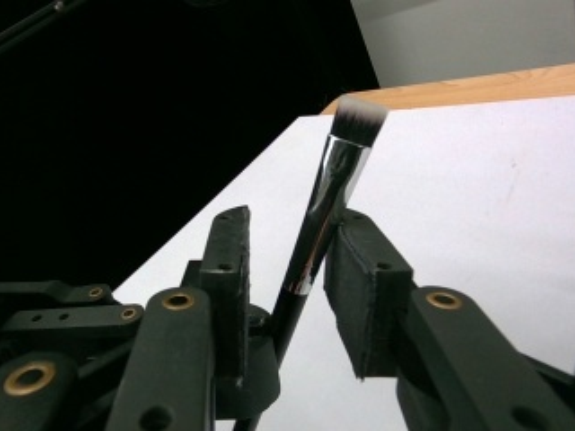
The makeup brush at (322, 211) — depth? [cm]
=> 8.7
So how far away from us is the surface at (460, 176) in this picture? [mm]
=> 352
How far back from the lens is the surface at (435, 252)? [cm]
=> 30.1
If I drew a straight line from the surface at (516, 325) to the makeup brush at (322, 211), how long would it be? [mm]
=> 201
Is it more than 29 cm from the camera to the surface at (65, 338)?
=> no
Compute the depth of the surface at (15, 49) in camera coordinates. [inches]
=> 37.7
